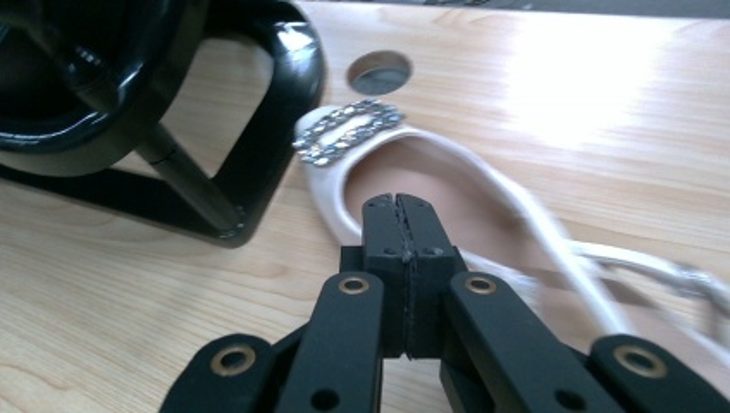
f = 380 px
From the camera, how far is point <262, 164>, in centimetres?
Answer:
23.7 centimetres
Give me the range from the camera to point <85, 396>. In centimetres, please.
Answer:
19.1 centimetres
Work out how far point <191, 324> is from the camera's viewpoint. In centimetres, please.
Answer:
20.1 centimetres
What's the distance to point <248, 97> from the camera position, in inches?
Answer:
11.5 inches
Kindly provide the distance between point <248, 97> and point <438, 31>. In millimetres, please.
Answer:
157 millimetres
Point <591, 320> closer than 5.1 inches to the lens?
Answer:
nope
